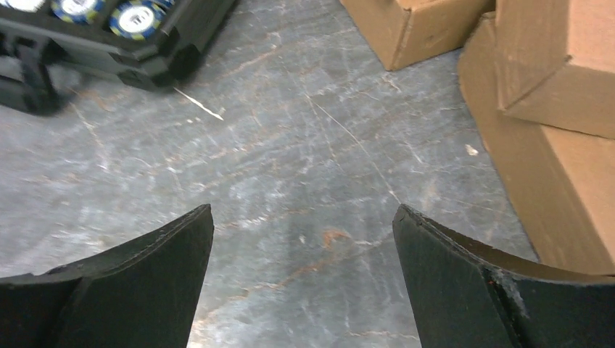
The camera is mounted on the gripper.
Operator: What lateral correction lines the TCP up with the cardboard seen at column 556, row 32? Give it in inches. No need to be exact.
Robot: Right by 5 inches.
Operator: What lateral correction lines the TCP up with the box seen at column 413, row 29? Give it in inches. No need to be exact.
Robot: Right by 3 inches.
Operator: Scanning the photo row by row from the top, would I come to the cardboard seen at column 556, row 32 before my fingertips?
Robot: Yes.
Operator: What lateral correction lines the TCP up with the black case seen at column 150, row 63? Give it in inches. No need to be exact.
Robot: Left by 4 inches.
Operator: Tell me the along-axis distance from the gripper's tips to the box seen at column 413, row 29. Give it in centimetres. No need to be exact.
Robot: 15 centimetres.
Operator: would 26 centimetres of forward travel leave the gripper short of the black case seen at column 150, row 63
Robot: No.
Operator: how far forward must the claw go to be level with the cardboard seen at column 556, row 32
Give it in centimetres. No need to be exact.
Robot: 7 centimetres.
